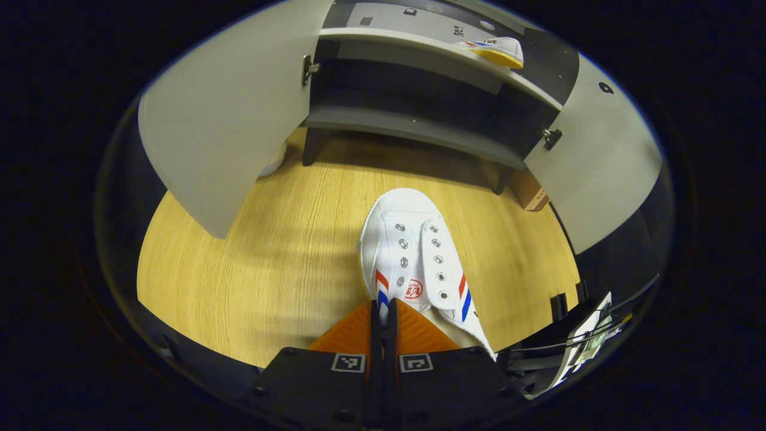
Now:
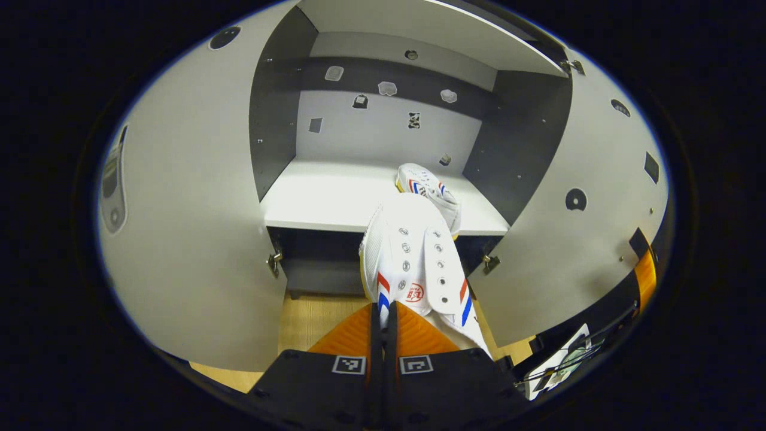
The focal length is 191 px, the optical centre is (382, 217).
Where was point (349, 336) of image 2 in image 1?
on the gripper
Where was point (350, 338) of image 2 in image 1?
on the gripper
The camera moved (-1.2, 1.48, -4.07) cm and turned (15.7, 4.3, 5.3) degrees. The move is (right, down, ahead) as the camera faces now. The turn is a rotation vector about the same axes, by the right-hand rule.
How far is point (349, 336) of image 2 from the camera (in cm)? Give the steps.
Same point in image 1: it moves with the camera, so can't triangulate
Depth by eye ≈ 7.6 cm
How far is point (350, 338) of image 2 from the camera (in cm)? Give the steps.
Same point in image 1: it moves with the camera, so can't triangulate
Depth by eye ≈ 7.4 cm
